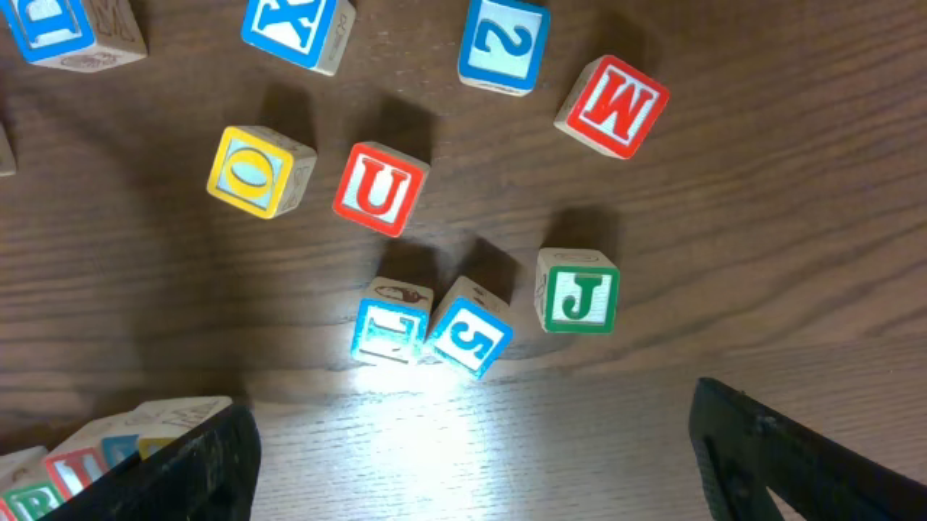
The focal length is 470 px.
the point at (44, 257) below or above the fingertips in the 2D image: Above.
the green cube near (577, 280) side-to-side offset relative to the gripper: Right: 1.9 inches.
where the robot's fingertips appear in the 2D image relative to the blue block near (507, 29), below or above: Below.
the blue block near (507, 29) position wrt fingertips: Right: 0.7 inches, then up: 3.0 inches, then forward: 4.7 inches.
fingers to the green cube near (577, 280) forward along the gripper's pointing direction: 4.1 inches.
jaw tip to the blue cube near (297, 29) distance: 6.1 inches.
